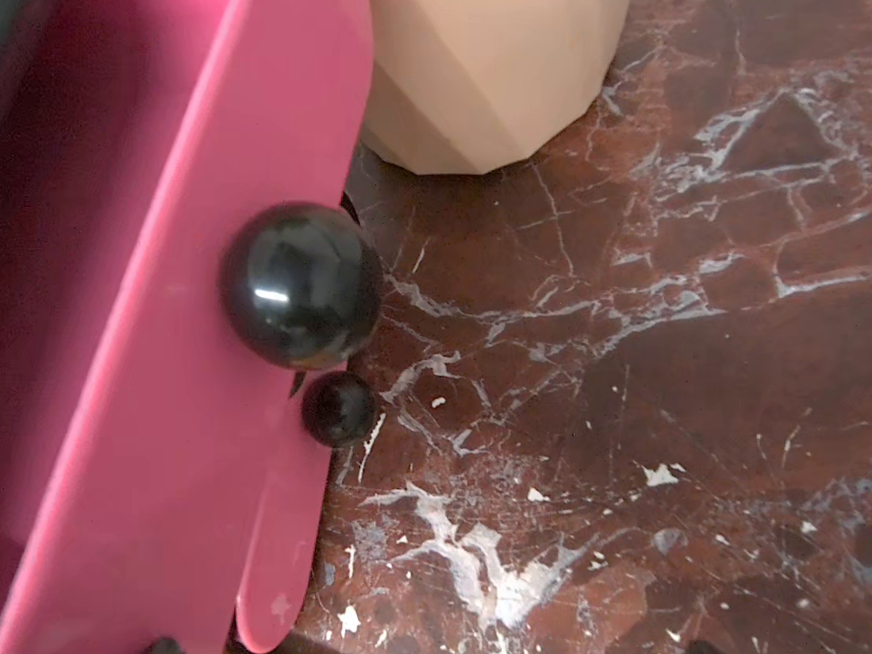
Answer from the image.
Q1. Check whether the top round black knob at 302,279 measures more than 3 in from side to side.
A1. no

